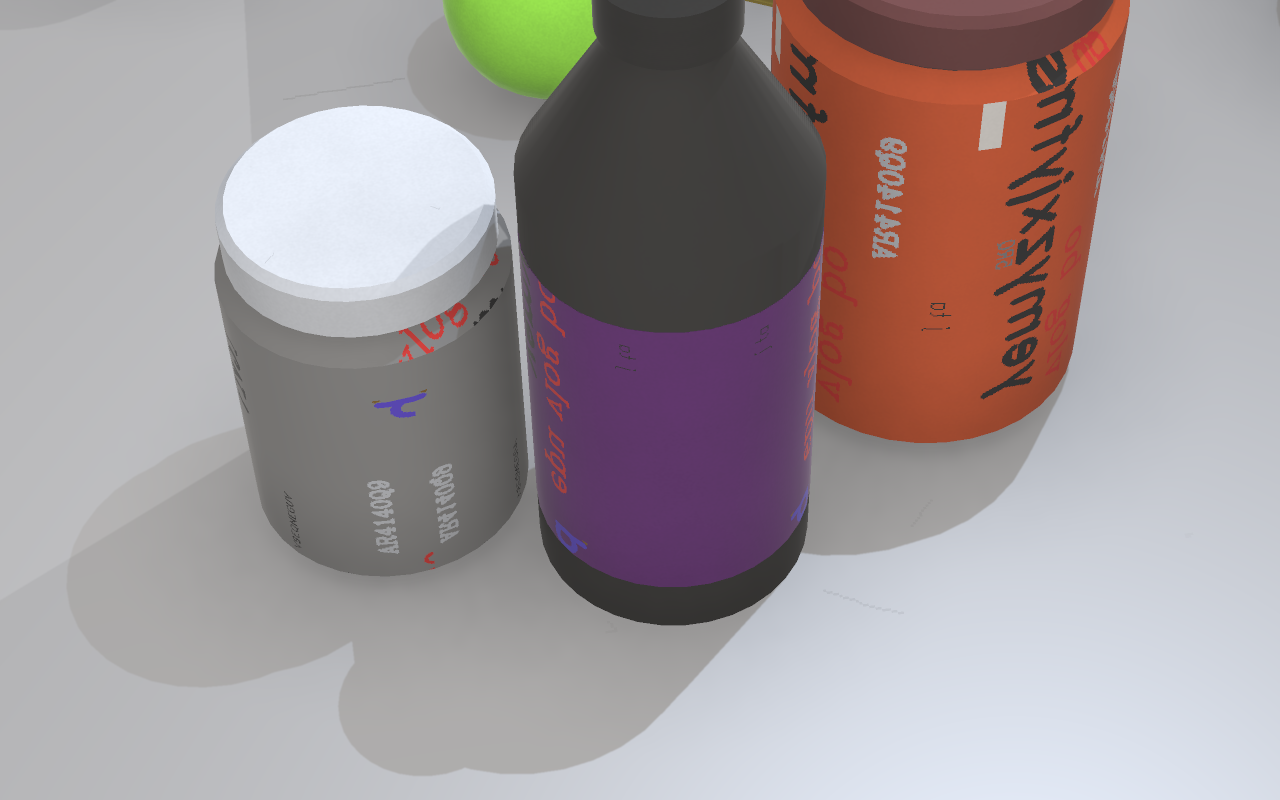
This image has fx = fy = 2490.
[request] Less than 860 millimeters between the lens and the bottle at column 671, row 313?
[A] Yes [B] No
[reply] [A] Yes
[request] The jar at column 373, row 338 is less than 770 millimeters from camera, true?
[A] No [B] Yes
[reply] [B] Yes
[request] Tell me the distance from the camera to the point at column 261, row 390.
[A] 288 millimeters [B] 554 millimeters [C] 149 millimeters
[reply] [B] 554 millimeters
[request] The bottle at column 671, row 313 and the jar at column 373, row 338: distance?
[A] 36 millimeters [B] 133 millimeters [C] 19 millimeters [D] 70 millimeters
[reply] [D] 70 millimeters
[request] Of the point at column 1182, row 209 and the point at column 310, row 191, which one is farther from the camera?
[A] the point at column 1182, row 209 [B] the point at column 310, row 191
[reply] [A] the point at column 1182, row 209
